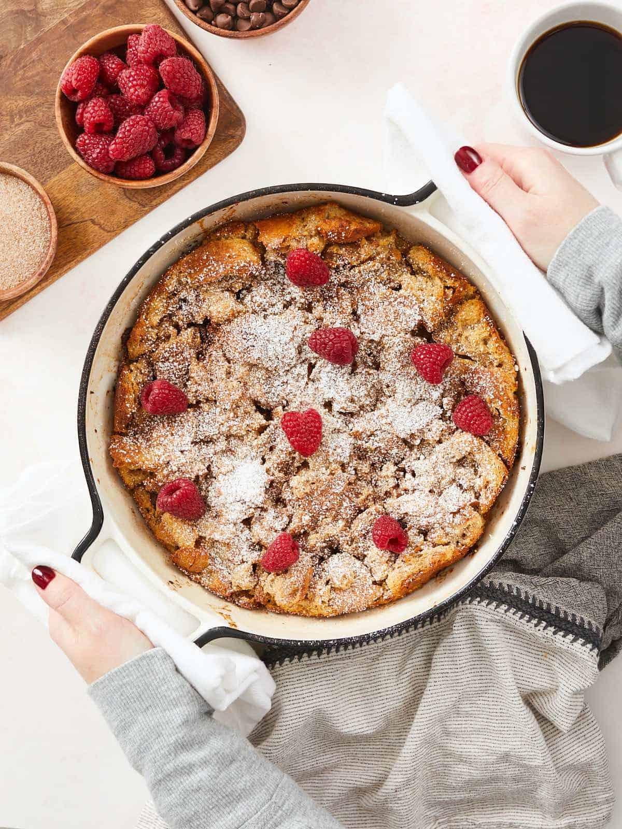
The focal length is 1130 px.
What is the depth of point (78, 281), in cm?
76.6
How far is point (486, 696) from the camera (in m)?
0.771
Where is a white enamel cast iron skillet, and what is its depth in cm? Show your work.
Location: (127, 516)
Edges: (143, 596), (465, 244)
Size in pixels = sqrt((465 - 143)**2 + (596 - 244)**2) = 477 px
Physical size ~ 29.3 cm
Depth = focal length * physical size / size in pixels = 1130 * 29.3 / 477 = 69.4 cm
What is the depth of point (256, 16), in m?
0.725
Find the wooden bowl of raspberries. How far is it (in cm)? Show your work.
Location: (136, 106)
Edges: (126, 186), (149, 23)
Size in pixels = sqrt((149 - 126)**2 + (186 - 23)**2) = 165 px
Physical size ~ 10.4 cm
Depth = focal length * physical size / size in pixels = 1130 * 10.4 / 165 = 71.2 cm
